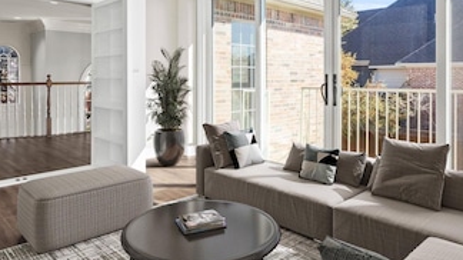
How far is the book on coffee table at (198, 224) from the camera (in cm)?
226.1
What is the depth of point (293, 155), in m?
3.531
